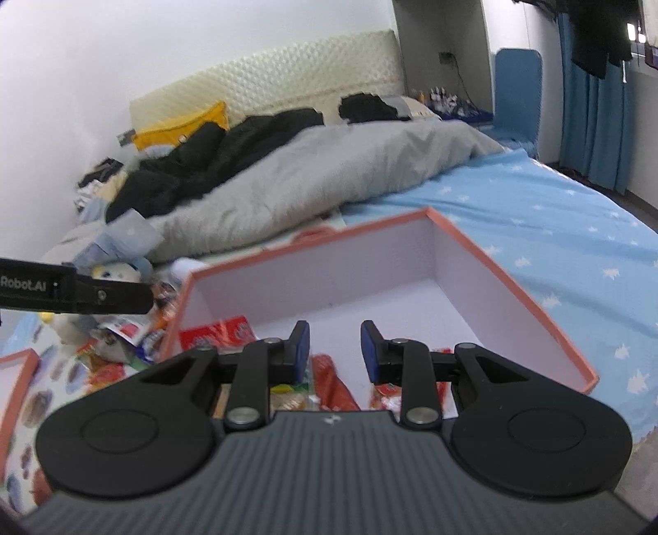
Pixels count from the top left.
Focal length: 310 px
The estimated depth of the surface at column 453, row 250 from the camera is 343 mm.
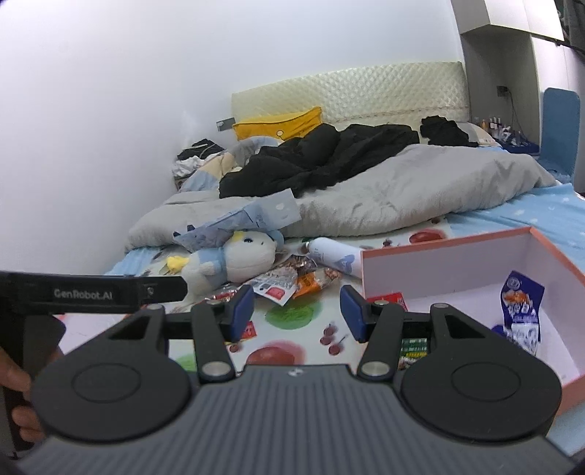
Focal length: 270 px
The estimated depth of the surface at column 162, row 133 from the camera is 1765 mm.
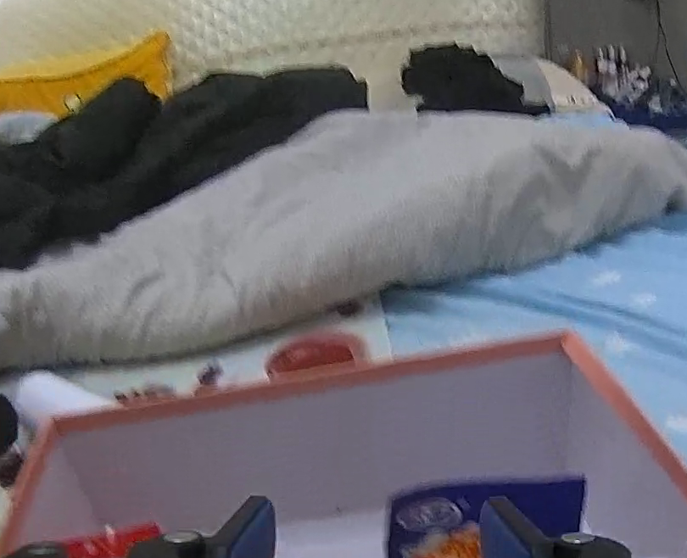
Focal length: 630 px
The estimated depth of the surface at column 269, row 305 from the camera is 604 mm.
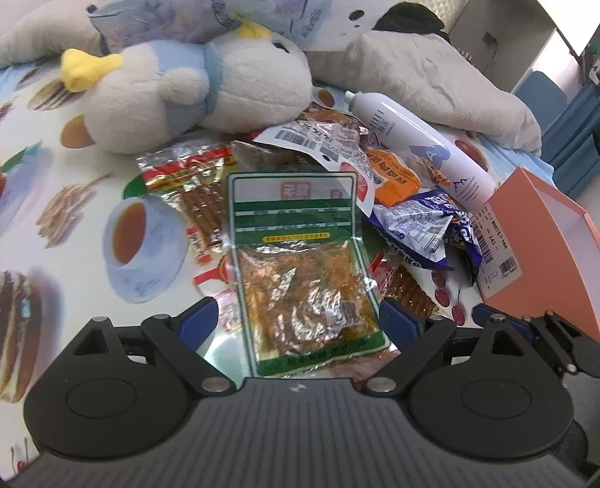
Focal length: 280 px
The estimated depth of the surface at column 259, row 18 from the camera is 205 mm.
